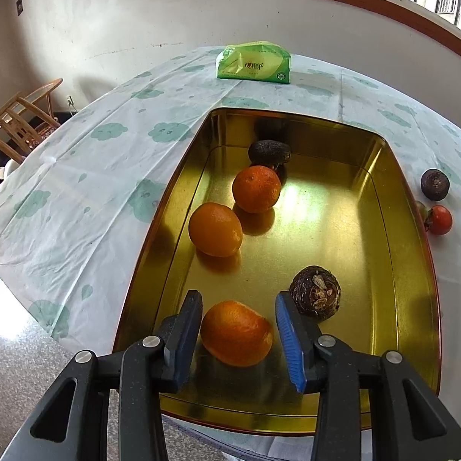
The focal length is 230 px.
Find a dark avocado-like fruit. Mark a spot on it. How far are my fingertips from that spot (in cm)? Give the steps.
Where the fingertips would meet: pixel (238, 298), depth ≈ 13.1 cm
Dark avocado-like fruit: pixel (270, 152), depth ≈ 19.7 cm
Ahead = object depth - fingertip depth = 19.7 - 13.1 = 6.6 cm
Right of the fingertips ≈ 2.8 cm
Down from the fingertips ≈ -11.0 cm
Total distance = √(ahead² + right² + down²) = √(6.6² + 2.8² + (-11.0)²) = 13.1 cm
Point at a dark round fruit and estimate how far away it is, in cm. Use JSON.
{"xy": [435, 185], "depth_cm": 19.7}
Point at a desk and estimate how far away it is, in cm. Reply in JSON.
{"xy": [89, 162], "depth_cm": 23.7}
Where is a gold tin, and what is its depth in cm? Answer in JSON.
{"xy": [415, 245], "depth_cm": 13.2}
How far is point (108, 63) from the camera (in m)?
0.931
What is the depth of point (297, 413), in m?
0.111
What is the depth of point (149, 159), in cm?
23.2
